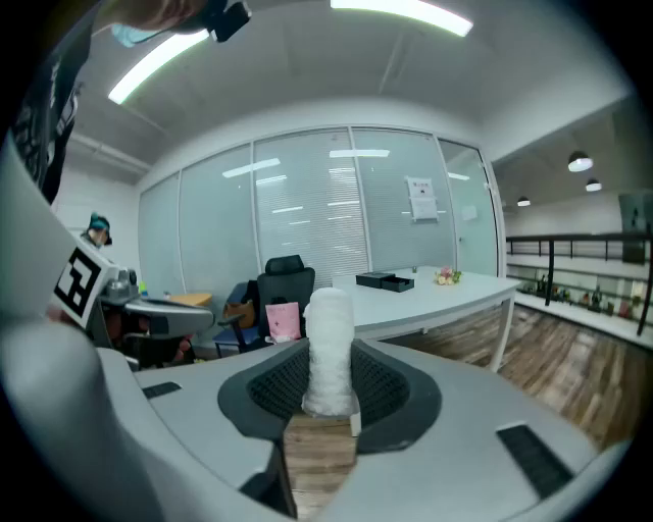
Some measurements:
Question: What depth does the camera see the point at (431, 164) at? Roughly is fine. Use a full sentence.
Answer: The point at (431, 164) appears at a camera distance of 1.49 metres.

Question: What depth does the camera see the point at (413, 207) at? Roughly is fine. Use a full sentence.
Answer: The point at (413, 207) appears at a camera distance of 1.50 metres.

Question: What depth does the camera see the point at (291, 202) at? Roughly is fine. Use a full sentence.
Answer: The point at (291, 202) appears at a camera distance of 1.48 metres.

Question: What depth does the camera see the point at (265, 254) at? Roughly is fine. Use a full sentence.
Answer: The point at (265, 254) appears at a camera distance of 1.50 metres.

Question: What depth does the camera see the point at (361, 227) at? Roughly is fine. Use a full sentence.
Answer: The point at (361, 227) appears at a camera distance of 1.51 metres.

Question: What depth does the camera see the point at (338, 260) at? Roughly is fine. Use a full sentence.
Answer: The point at (338, 260) appears at a camera distance of 1.52 metres.

